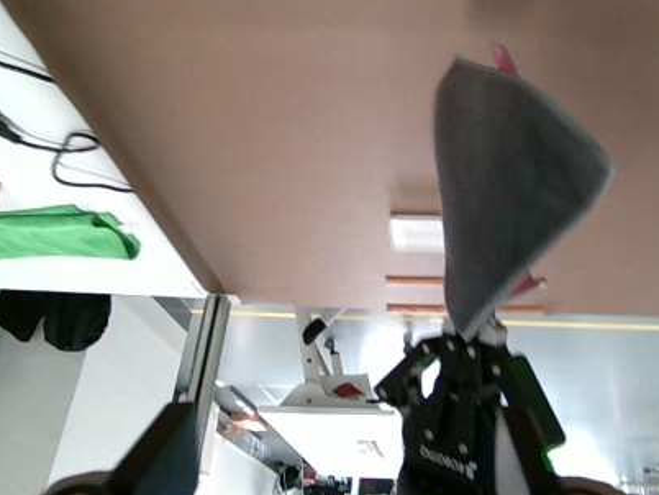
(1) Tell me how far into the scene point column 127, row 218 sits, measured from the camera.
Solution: 107.8 centimeters
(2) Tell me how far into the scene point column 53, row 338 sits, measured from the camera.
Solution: 237.2 centimeters
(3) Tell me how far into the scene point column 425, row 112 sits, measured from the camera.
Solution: 74.8 centimeters
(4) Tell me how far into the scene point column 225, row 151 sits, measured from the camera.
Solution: 86.9 centimeters
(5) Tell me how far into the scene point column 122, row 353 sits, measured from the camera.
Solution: 271.8 centimeters
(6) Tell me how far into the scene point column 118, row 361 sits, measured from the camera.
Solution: 269.5 centimeters
